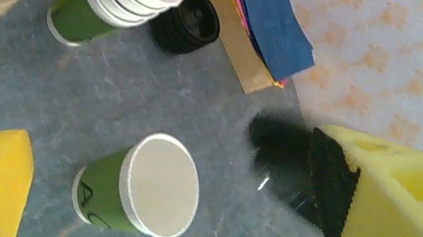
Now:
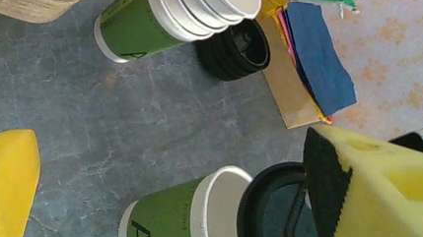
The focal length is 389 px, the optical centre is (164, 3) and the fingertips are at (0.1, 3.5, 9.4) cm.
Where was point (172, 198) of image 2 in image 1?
[109, 162]
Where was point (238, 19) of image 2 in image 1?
[162, 7]
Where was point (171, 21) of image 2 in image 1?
[104, 11]
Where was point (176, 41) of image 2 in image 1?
[114, 28]
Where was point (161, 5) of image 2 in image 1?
out of view
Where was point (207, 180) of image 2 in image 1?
[135, 147]
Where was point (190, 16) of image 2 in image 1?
[120, 7]
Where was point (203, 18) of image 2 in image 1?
[132, 8]
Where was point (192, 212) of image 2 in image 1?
[121, 174]
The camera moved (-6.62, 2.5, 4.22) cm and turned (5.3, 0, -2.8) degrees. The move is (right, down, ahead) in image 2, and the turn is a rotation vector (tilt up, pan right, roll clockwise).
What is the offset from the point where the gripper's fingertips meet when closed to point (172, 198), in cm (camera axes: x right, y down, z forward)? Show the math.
In image 1: (109, 162)
Lens distortion: small
With the camera's turn undone = (109, 162) rotated by (-5.3, 0, 2.8) degrees = (98, 203)
Parallax in x = 98 - 172 = -74 px
Pixels from centre = 98 - 164 = -66 px
Depth = (focal length * move right - pixels from centre * move ahead) / parallax = (389 * (-6.62) - (-66) * 4.22) / (-74) = (-2575.18 - (-278.52)) / (-74) = -2296.66 / (-74) = 31.0 cm
Right of the camera = (x - centre x) * depth / focal length = (172 - 164) * 31.0 / 389 = 0.6 cm
Down from the camera = (y - centre y) * depth / focal length = (198 - 3) * 31.0 / 389 = 15.5 cm
Offset = (right, down, depth) - fingertips = (0.6, 15.5, 31.0) - (0.1, 3.5, 9.4) = (0.5, 12.0, 21.6) cm
If I closed now, would that point be between the fingertips? no
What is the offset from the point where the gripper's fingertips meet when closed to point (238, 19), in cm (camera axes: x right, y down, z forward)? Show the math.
In image 1: (162, 7)
Lens distortion: small
With the camera's turn undone = (162, 7) rotated by (-5.3, 0, 2.8) degrees = (161, 43)
Parallax in x = 161 - 238 = -77 px
Pixels from centre = 161 - 164 = -3 px
Depth = (focal length * move right - pixels from centre * move ahead) / parallax = (389 * (-6.62) - (-3) * 4.22) / (-77) = (-2575.18 - (-12.66)) / (-77) = -2562.52 / (-77) = 33.3 cm
Right of the camera = (x - centre x) * depth / focal length = (238 - 164) * 33.3 / 389 = 6.3 cm
Down from the camera = (y - centre y) * depth / focal length = (19 - 3) * 33.3 / 389 = 1.4 cm
Offset = (right, down, depth) - fingertips = (6.3, 1.4, 33.3) - (0.1, 3.5, 9.4) = (6.2, -2.1, 23.9) cm
If I closed now, would that point be between the fingertips? no
